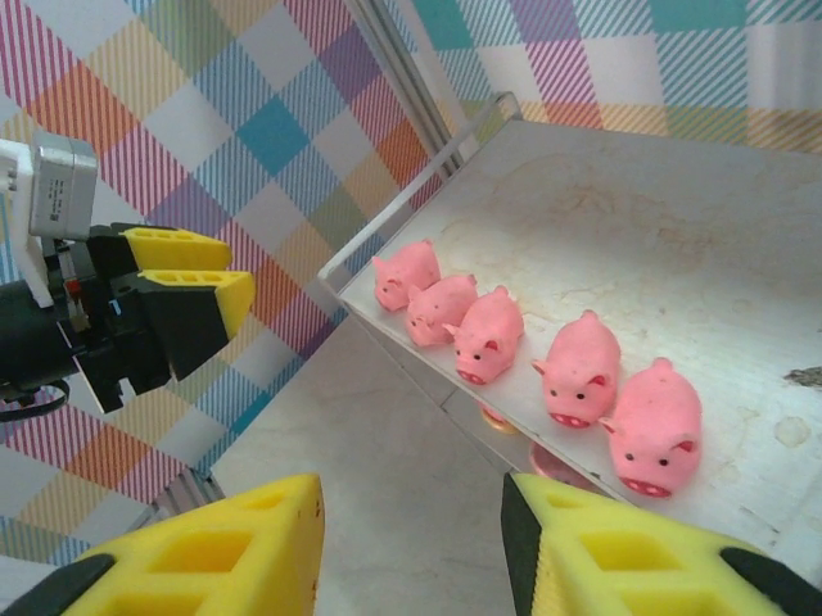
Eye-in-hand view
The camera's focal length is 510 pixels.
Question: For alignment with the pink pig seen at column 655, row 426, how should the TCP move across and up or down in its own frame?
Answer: right 8.8 cm and down 4.5 cm

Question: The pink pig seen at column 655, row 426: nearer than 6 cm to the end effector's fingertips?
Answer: no

